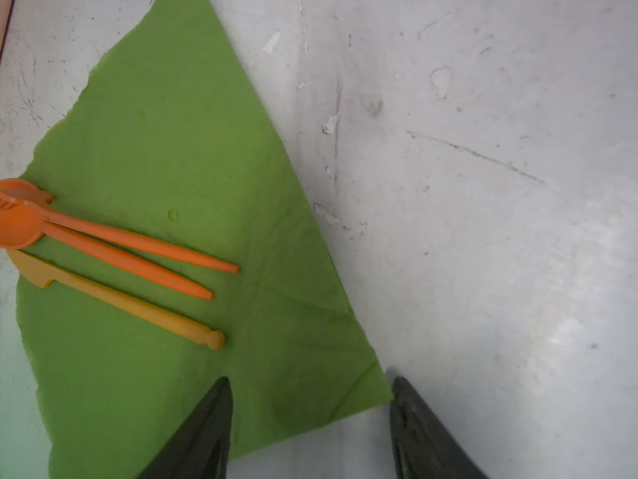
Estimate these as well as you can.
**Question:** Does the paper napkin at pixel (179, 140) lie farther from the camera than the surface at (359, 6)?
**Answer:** yes

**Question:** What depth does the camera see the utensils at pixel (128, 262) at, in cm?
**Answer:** 13.8

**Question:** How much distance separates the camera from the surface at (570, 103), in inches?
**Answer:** 3.4

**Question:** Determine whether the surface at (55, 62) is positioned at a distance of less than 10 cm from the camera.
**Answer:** no

